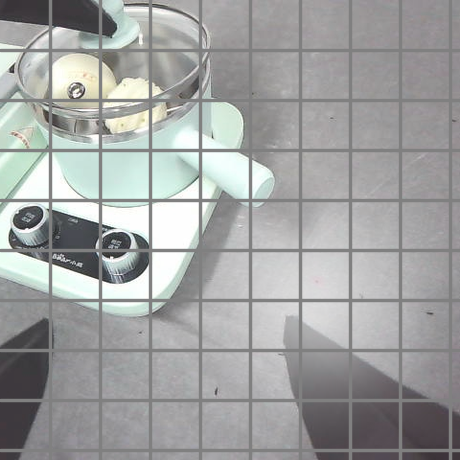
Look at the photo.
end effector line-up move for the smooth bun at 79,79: left by 76mm, up by 57mm
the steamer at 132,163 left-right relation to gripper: left
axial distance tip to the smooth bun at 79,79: 289mm
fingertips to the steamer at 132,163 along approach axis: 235mm
